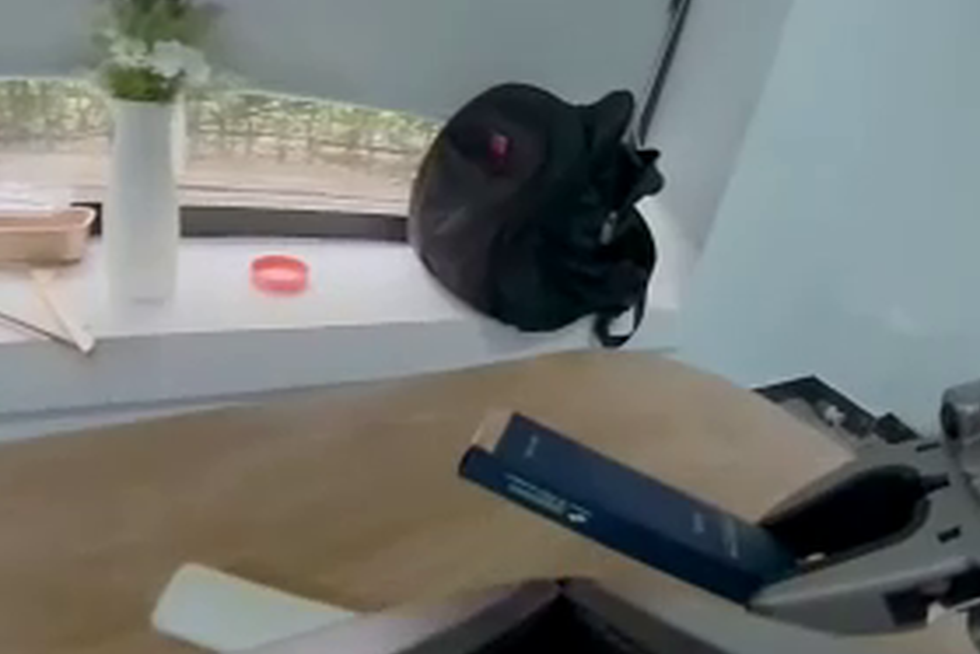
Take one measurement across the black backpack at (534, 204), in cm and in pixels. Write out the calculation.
Real size: about 34.2 cm
Endpoints: (523, 329), (545, 92)
Size in pixels = sqrt((545 - 523)^2 + (329 - 92)^2) = 238 px
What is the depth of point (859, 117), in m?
1.112
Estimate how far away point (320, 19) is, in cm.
64.2
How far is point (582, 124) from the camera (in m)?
0.686
